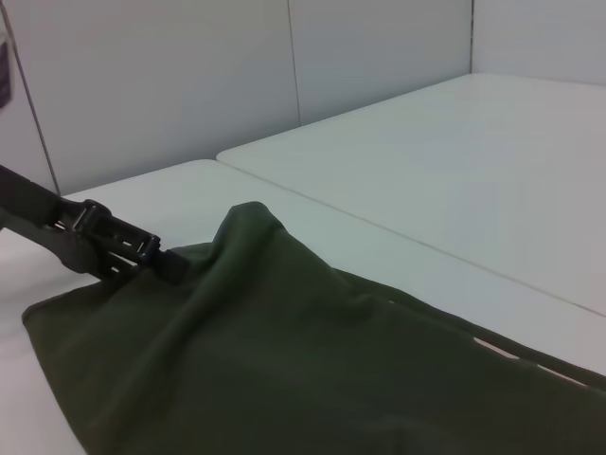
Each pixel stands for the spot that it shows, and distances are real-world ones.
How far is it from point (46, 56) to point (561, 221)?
1.977 ft

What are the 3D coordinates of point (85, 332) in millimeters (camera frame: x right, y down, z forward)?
(-167, 77, 433)

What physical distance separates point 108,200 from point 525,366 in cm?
52.7

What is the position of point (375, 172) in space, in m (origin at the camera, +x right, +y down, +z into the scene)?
(0.081, -0.068, 0.692)

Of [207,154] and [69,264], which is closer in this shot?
[69,264]

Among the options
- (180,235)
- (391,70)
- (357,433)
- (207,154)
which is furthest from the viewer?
(391,70)

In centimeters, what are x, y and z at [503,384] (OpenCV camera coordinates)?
(11.3, 9.0, 33.7)

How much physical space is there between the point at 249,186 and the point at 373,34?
0.417 m

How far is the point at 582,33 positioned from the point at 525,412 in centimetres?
79.2

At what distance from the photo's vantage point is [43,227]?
46.5 centimetres

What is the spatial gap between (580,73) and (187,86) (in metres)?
0.630

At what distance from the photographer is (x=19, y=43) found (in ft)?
2.210

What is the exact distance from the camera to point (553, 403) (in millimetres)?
319

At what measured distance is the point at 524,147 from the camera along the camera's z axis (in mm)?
715

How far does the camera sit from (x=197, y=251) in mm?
520

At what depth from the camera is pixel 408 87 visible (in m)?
1.039

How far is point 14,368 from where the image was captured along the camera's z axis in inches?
16.25

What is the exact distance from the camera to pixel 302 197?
0.645m

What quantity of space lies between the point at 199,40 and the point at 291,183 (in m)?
0.264

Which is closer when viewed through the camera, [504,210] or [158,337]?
[158,337]

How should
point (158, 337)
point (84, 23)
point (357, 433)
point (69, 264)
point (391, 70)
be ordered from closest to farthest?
point (357, 433) → point (158, 337) → point (69, 264) → point (84, 23) → point (391, 70)

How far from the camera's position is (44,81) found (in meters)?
0.701

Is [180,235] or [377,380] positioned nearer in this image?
[377,380]
